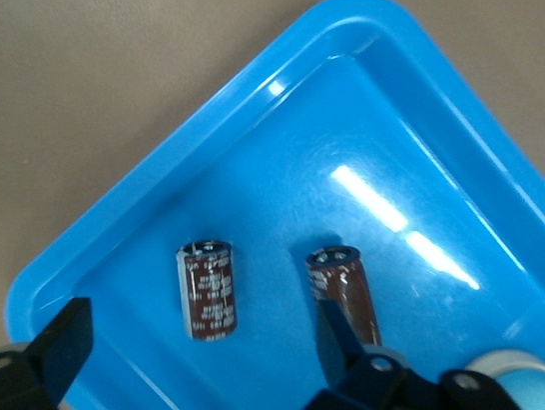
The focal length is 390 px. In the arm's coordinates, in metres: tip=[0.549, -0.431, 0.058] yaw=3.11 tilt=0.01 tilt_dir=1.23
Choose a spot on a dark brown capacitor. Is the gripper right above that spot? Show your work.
Dark brown capacitor: pixel (204, 262)
Where the gripper would land: (209, 288)
Offset right in the picture ≈ -0.001 m
Offset up in the picture ≈ 0.014 m
Picture right, in the arm's axes = (cos(yaw), sin(yaw)) = (cos(3.11), sin(3.11)) = (-1.000, 0.032)
Picture up, in the arm's axes = (-sin(yaw), cos(yaw)) = (-0.032, -1.000)
Move = offset right × picture right + offset up × picture up = -0.001 × (-1.000, 0.032) + 0.014 × (-0.032, -1.000) = (0.001, -0.014) m
Target = tip + move = (0.549, -0.431) + (0.001, -0.014) = (0.550, -0.445) m
Distance to move = √(0.001² + (-0.014)²) = 0.014 m
Lined up (within 0.02 m)? 0.014 < 0.02, so yes
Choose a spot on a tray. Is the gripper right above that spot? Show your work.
Tray: pixel (348, 137)
Where the gripper would land: (209, 288)
Offset right in the picture ≈ 0.079 m
Offset up in the picture ≈ 0.076 m
Picture right, in the arm's axes = (cos(yaw), sin(yaw)) = (cos(3.11), sin(3.11)) = (-1.000, 0.032)
Picture up, in the arm's axes = (-sin(yaw), cos(yaw)) = (-0.032, -1.000)
Move = offset right × picture right + offset up × picture up = 0.079 × (-1.000, 0.032) + 0.076 × (-0.032, -1.000) = (-0.081, -0.073) m
Target = tip + move = (0.549, -0.431) + (-0.081, -0.073) = (0.468, -0.504) m
Distance to move = √((-0.081)² + (-0.073)²) = 0.109 m
Lined up (within 0.02 m)? 0.109 ≥ 0.02, so no
